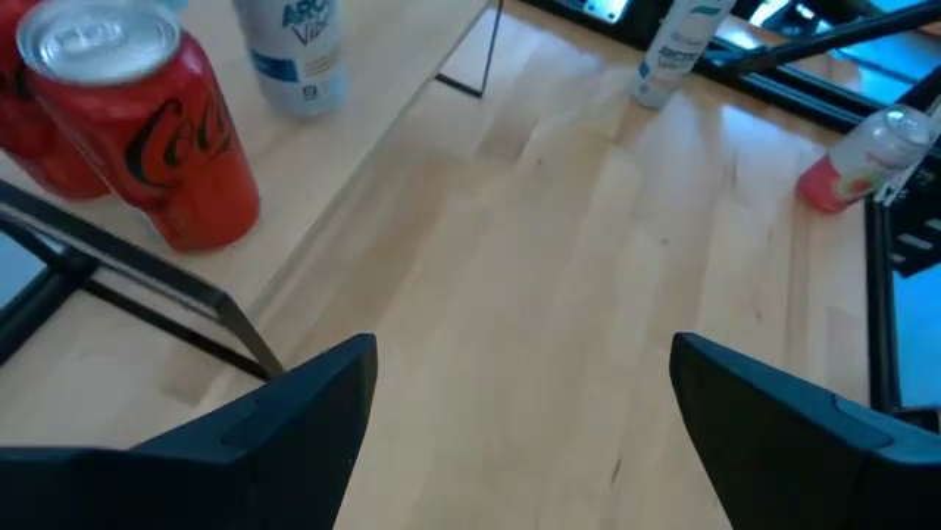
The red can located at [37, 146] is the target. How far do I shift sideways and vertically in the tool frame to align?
left 23.9 cm, then up 3.2 cm

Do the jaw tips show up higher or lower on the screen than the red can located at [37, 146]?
lower

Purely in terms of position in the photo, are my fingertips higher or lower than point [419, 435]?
higher

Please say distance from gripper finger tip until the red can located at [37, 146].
28.7 cm

